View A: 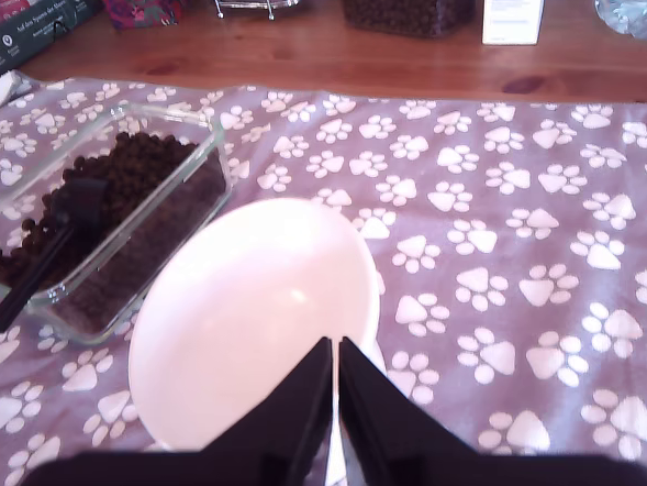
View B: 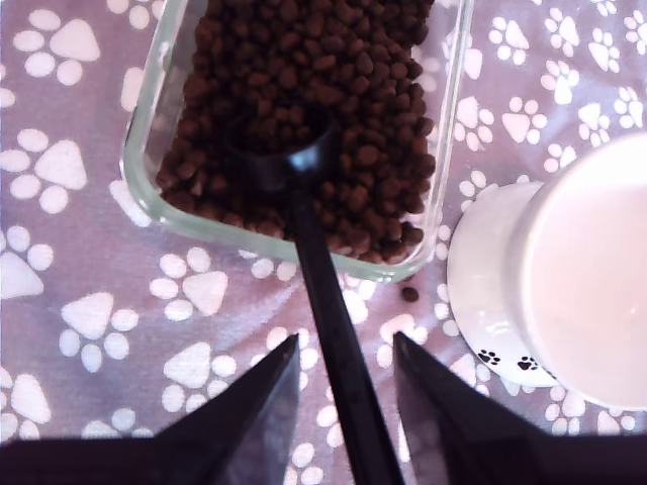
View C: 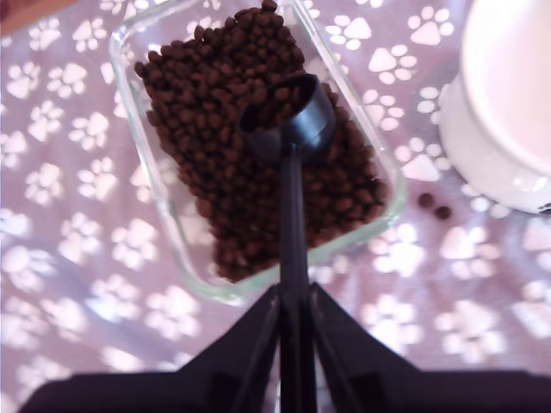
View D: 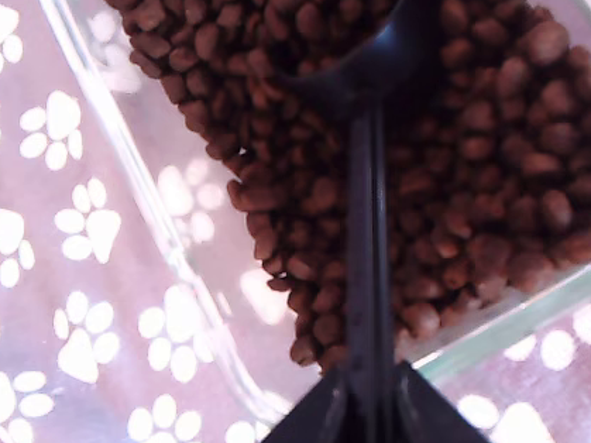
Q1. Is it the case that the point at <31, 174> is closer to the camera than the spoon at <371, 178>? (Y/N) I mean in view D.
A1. N.

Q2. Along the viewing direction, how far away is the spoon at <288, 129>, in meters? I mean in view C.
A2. 0.169m.

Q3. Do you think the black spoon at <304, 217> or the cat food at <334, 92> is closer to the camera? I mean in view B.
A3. The black spoon.

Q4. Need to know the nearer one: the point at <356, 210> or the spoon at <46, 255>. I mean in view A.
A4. The spoon at <46, 255>.

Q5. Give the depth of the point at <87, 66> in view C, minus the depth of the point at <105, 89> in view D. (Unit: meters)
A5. 0.059m.

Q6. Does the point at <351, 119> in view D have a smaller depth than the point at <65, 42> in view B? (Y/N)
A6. Y.

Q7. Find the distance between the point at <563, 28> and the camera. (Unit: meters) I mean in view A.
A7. 0.517m.

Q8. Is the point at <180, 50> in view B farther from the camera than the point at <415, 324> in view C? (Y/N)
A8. N.

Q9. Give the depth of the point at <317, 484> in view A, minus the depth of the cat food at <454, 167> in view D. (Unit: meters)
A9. -0.061m.

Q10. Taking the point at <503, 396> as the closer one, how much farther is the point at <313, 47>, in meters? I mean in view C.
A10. 0.166m.

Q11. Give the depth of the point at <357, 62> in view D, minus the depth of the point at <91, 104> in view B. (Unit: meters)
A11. -0.043m.

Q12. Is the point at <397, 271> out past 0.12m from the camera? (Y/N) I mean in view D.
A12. Y.

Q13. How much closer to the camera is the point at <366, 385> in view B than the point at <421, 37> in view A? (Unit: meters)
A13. 0.440m.

